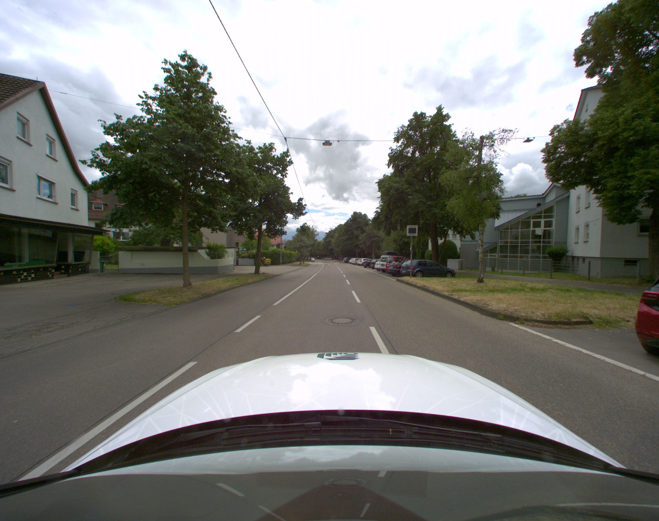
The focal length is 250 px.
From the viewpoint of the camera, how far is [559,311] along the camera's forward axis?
5.73m

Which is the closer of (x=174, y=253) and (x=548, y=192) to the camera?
(x=174, y=253)

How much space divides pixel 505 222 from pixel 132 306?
1259 inches

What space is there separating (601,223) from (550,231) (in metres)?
9.42

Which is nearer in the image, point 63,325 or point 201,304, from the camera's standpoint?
point 63,325

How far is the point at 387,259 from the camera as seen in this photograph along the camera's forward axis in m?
24.2

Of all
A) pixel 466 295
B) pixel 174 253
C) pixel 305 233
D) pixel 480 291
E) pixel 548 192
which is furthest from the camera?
pixel 305 233

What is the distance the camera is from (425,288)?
35.7 ft

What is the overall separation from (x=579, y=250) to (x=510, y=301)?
21846 millimetres

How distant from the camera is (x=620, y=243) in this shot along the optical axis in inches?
629

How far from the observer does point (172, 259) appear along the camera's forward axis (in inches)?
801

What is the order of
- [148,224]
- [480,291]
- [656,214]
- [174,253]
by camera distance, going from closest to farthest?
[480,291] → [148,224] → [656,214] → [174,253]

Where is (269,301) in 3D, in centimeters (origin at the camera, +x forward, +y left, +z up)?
(899, 216, -144)

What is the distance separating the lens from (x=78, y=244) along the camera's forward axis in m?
17.6

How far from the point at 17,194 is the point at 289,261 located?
164 feet

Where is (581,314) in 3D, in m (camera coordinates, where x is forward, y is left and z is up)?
(5.74, -5.87, -1.25)

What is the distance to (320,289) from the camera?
12053mm

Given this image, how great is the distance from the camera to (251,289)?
40.5ft

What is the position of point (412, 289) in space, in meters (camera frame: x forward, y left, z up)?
(11.65, -3.89, -1.32)

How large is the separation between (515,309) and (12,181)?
2184 cm

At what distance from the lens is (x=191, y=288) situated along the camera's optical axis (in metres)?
10.7

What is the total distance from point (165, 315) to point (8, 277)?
1099cm
